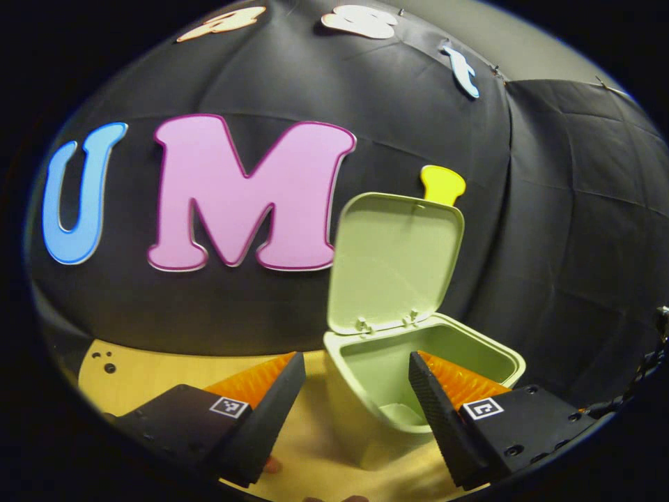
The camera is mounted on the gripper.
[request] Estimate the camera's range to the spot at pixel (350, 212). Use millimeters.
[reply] 218
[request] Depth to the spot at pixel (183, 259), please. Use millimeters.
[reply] 338
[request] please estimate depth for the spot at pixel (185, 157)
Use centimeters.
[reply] 28.7
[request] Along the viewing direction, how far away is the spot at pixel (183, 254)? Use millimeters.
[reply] 336
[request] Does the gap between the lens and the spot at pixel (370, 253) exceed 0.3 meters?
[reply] No.
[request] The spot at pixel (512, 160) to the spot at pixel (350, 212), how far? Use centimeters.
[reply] 70.3
